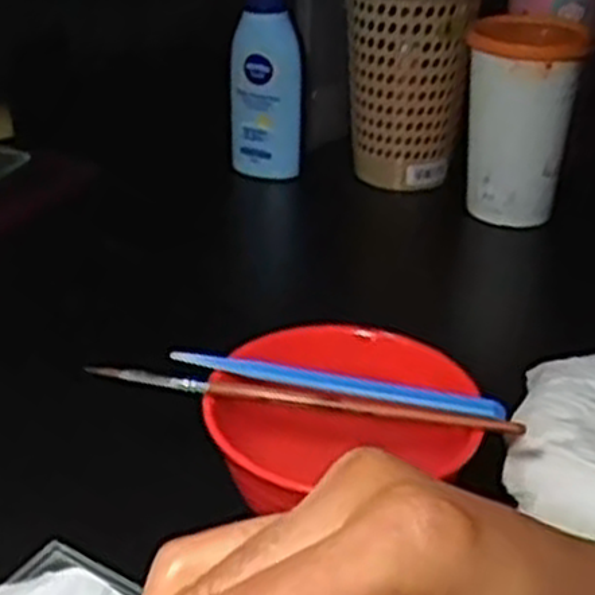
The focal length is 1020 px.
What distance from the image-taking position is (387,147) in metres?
0.705

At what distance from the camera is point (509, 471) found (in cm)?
43.3

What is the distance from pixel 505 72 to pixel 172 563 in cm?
44.4

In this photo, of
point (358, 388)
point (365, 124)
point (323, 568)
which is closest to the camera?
point (323, 568)

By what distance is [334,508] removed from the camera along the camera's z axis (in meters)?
0.236

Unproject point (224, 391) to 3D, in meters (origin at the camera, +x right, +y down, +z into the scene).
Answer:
(-0.030, 0.037, 0.414)

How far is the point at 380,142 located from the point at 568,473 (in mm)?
343

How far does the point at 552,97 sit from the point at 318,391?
298 millimetres

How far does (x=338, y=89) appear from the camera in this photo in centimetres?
75.2

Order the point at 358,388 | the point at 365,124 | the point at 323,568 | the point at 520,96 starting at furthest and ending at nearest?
the point at 365,124 → the point at 520,96 → the point at 358,388 → the point at 323,568

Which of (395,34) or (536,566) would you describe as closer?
(536,566)

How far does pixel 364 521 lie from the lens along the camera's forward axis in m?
0.219

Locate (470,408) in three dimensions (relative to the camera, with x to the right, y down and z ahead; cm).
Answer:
(6.8, 4.3, 41.1)

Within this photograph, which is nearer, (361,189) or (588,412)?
(588,412)

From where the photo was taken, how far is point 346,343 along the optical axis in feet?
1.523

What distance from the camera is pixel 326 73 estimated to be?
74.3 cm

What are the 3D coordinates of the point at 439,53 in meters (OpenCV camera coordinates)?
(0.093, -0.160, 0.665)

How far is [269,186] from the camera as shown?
736mm

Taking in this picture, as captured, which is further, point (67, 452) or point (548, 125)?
point (67, 452)

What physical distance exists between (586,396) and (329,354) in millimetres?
111

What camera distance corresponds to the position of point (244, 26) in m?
0.686

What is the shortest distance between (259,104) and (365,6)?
0.340ft

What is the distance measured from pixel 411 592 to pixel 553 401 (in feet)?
0.825
